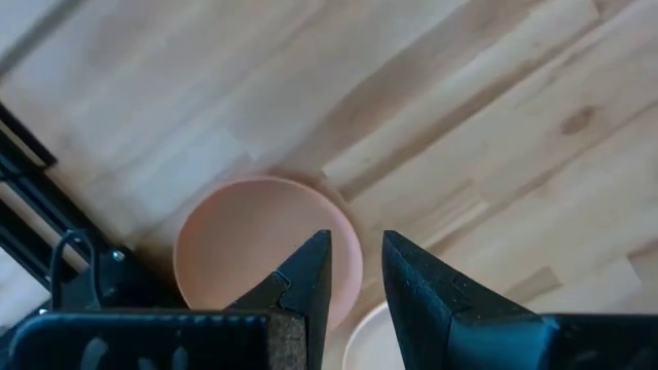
In the direction the gripper is pointing, how far off is the peach-pink plate at 252,222? Use cm. Format: JSON
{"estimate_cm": 20.7}
Does the peach-pink plate at 252,222 lie on the left-hand or right-hand side of the gripper? Format: JSON
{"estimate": "left"}
